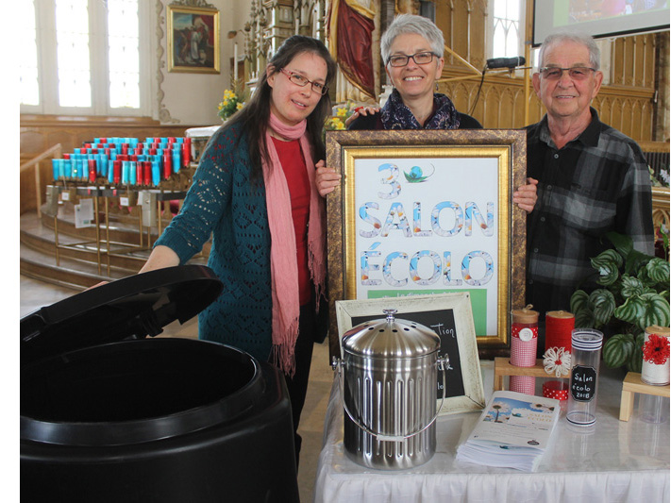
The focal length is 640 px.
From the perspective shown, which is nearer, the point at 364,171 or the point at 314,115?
the point at 364,171

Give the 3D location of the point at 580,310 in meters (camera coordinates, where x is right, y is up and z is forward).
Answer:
(0.60, -0.15, 1.56)

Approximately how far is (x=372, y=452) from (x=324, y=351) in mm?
3440

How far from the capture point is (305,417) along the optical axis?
3.39 metres

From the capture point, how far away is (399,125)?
1859 millimetres

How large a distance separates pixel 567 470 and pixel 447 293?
1.63 feet

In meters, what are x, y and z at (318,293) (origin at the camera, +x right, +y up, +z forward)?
(-0.05, -0.12, 1.87)

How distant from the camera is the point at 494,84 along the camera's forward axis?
29.7 feet

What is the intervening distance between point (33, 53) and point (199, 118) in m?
3.17

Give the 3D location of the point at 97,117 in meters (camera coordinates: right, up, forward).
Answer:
(-4.53, 2.55, 12.18)

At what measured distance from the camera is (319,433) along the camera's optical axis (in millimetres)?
3244

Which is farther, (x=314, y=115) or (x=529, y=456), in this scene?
(x=314, y=115)

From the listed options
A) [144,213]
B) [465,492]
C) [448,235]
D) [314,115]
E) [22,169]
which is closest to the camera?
[465,492]

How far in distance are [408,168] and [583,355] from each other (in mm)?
585

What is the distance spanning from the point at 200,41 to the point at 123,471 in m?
12.9

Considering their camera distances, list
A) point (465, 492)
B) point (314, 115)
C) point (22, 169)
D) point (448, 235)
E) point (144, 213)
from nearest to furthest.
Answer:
1. point (465, 492)
2. point (448, 235)
3. point (314, 115)
4. point (144, 213)
5. point (22, 169)

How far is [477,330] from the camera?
1555 millimetres

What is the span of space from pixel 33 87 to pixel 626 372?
12493 millimetres

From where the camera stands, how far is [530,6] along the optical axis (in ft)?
13.2

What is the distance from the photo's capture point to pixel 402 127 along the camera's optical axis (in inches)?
72.6

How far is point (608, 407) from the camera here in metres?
1.37

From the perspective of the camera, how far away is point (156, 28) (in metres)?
12.5

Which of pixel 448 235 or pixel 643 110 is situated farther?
pixel 643 110
